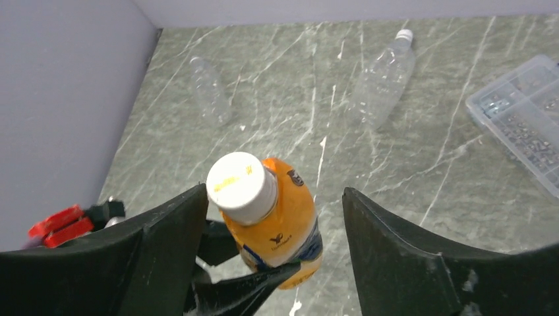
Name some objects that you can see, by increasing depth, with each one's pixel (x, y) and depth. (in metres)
clear plastic organizer box: [520, 108]; 0.431 m
clear plastic bottle: [382, 82]; 0.522 m
clear plastic bottle: [208, 91]; 0.666 m

